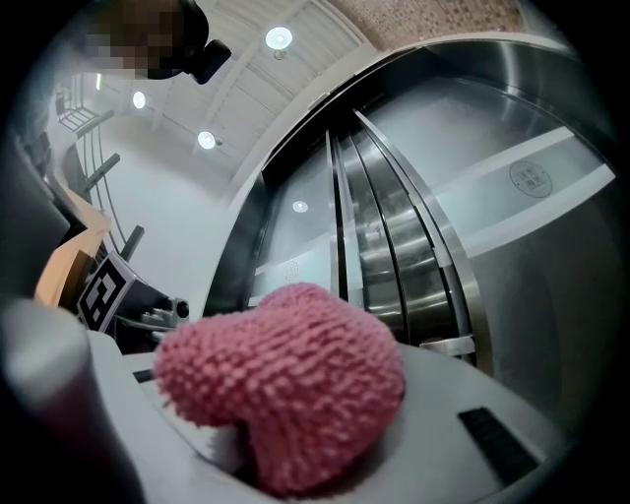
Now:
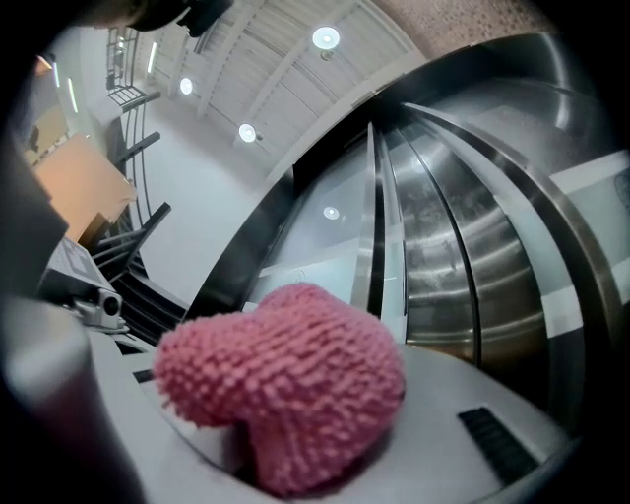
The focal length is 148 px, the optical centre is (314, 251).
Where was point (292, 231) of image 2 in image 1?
[276, 233]
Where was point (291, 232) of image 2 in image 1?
[275, 234]
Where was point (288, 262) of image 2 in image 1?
[277, 259]
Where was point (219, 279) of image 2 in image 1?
[218, 285]
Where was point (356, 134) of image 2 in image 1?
[317, 139]
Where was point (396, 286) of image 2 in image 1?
[353, 256]
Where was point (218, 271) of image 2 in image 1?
[218, 278]
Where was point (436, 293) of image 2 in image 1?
[373, 255]
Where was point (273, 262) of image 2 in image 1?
[264, 261]
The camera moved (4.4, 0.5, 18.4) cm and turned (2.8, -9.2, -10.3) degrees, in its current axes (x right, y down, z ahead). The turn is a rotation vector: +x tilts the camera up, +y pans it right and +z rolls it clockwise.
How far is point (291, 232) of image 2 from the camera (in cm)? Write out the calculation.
Match in image 1: (275, 234)
Lens distortion: small
Corrected for the turn = (275, 234) rotated by (-2.8, 9.2, 10.3) degrees = (302, 237)
Parallax in x = 302 - 291 = 11 px
Pixels from centre = 302 - 314 = -12 px
Depth = (focal length · move right - pixels from centre · move ahead) / parallax = (148 · 4.4 - (-12) · 18.4) / 11 = (651.2 - (-220.8)) / 11 = 872 / 11 = 79.3 cm
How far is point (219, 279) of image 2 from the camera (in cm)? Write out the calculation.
Match in image 1: (218, 285)
Lens distortion: too large to triangulate
Estimated depth ≈ 71.5 cm
